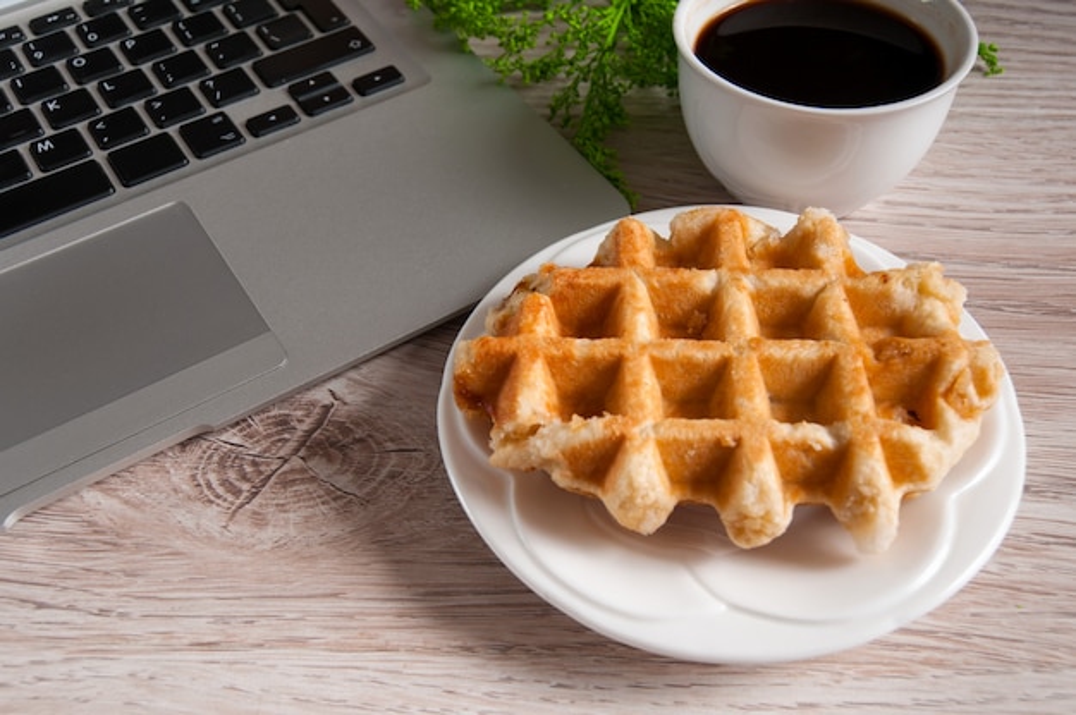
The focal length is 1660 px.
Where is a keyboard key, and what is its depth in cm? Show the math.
Position in the image: (311, 57)
Endpoints: (258, 74), (366, 38)
Size in the image = sqrt((366 - 258)^2 + (74 - 38)^2) = 114 px
Physical size ≈ 4.0 cm
Depth = focal length * physical size / size in the image = 1660 * 4.0 / 114 = 58.2 cm
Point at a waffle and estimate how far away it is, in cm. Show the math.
Position in the image: (733, 378)
Endpoints: (454, 363), (996, 389)
Size in the image = sqrt((996 - 454)^2 + (389 - 363)^2) = 543 px
Physical size ≈ 14.4 cm
Depth = focal length * physical size / size in the image = 1660 * 14.4 / 543 = 44.0 cm
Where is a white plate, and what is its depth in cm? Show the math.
Position in the image: (705, 562)
Endpoints: (463, 506), (989, 557)
Size in the image = sqrt((989 - 463)^2 + (557 - 506)^2) = 528 px
Physical size ≈ 13.4 cm
Depth = focal length * physical size / size in the image = 1660 * 13.4 / 528 = 42.1 cm
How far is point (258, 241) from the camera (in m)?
0.52
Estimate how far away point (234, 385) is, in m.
0.48
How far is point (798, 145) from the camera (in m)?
0.49
